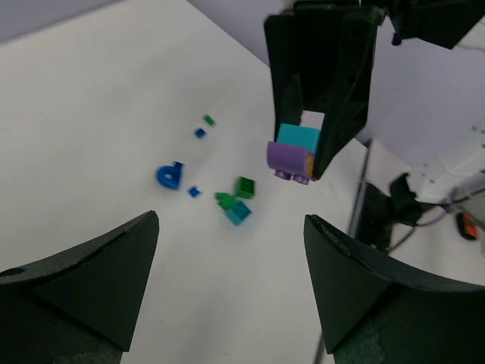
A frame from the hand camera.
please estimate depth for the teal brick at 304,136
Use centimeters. 23.4 centimeters.
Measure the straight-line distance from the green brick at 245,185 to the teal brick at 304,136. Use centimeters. 31.2 centimeters.
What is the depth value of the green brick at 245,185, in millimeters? 540 millimeters.
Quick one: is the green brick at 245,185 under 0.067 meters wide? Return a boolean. True
